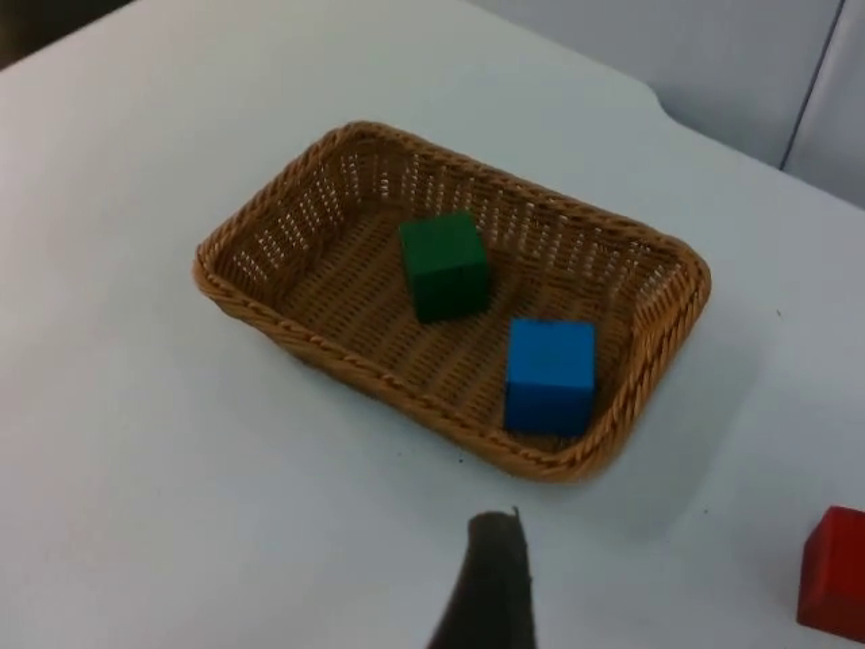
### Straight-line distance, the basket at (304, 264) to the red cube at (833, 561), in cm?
about 38.1 centimeters

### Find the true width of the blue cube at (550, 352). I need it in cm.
about 4.8 centimeters

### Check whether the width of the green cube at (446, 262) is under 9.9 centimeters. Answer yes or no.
yes

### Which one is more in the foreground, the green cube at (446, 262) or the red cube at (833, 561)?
the red cube

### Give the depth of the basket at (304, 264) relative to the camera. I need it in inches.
about 23.4 inches

